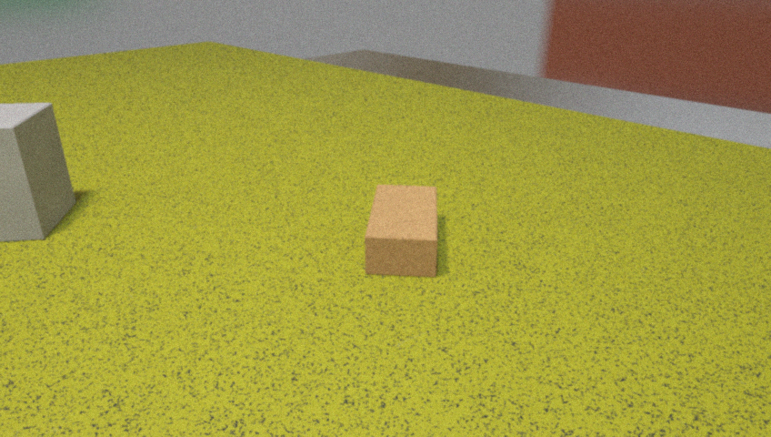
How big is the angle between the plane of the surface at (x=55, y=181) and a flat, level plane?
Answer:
About 90 deg
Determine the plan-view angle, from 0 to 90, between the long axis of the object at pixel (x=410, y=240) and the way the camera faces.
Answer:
About 4 deg
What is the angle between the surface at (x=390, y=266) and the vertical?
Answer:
About 0 deg
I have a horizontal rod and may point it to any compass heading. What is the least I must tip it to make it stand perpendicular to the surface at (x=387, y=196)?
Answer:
About 90 deg
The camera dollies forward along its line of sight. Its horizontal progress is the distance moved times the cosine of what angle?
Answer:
About 25 deg
